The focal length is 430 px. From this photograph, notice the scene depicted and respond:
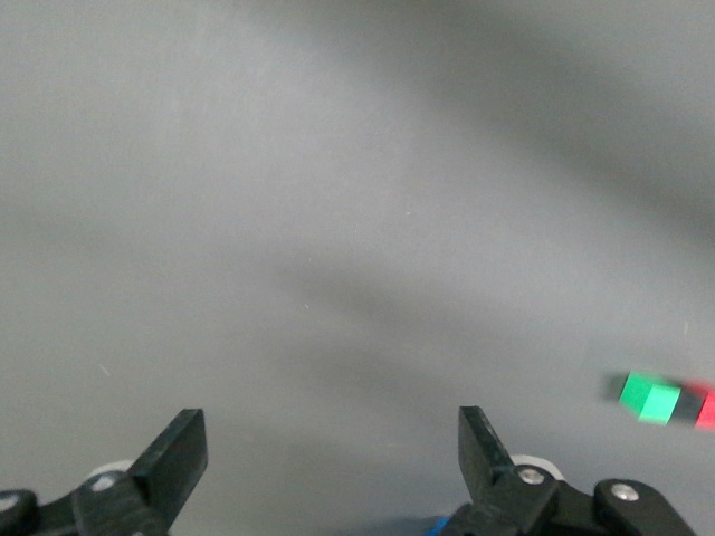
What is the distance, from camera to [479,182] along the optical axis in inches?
16.61

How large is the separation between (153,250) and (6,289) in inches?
5.61

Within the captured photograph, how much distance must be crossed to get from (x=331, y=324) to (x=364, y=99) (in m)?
0.22

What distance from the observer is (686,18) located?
1.323 feet

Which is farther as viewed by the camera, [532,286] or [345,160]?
[532,286]

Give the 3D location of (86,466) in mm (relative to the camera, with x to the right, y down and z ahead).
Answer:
(-290, 204, 453)

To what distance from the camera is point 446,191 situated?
421 millimetres

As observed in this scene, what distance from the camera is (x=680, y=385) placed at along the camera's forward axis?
0.50 metres

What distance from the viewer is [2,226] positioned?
391mm

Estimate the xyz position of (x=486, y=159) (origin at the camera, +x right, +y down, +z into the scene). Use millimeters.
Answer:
(121, -110, 417)

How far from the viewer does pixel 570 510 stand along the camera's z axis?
9.9 centimetres

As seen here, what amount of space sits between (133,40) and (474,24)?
29.8 centimetres

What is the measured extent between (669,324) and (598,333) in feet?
0.28

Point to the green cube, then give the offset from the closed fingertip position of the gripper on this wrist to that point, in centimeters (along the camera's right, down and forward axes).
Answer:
(649, 396), offset (31.7, 7.0, 29.2)

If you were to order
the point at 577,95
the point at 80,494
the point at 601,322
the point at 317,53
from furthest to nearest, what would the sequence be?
the point at 601,322
the point at 577,95
the point at 317,53
the point at 80,494

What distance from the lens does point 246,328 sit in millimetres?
435

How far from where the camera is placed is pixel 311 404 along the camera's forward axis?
46.0cm

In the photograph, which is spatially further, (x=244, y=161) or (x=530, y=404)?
(x=530, y=404)
